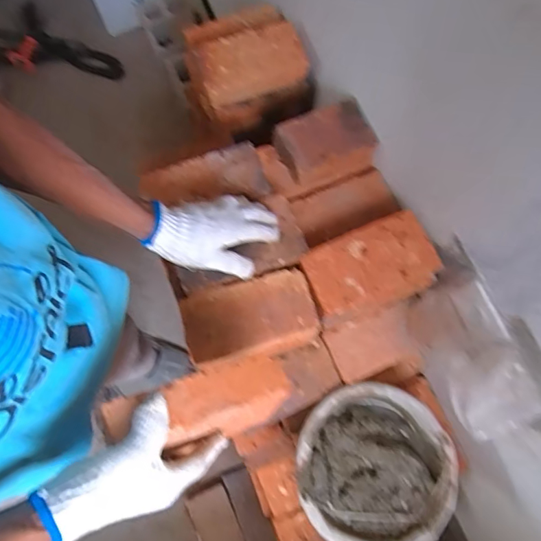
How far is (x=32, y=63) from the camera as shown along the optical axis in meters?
1.420

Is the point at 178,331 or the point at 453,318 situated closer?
the point at 453,318

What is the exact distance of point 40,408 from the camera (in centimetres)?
41.6

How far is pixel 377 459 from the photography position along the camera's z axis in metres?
0.757

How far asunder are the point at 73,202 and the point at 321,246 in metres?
0.345

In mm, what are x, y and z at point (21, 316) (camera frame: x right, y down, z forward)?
(-163, 30, 295)

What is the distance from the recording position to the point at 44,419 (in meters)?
0.429

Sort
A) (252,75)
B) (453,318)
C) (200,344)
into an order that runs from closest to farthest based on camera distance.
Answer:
(200,344), (453,318), (252,75)

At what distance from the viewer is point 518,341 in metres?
0.591

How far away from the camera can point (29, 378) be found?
322 mm

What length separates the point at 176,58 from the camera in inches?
53.63

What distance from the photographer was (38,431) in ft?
1.386

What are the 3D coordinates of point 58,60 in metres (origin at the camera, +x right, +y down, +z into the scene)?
(-0.673, -0.665, 1.429)

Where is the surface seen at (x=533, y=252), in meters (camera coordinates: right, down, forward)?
(0.295, -0.020, 0.514)

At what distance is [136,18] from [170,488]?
1450 mm

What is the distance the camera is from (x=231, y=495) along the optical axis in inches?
44.53

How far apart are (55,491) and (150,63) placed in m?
1.332

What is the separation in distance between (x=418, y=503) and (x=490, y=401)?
9.82 inches

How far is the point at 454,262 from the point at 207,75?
0.523 meters

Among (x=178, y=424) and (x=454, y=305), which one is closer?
(x=178, y=424)

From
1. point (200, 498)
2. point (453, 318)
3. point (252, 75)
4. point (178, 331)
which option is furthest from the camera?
point (178, 331)

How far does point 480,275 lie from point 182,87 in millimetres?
1075

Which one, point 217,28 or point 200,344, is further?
point 217,28
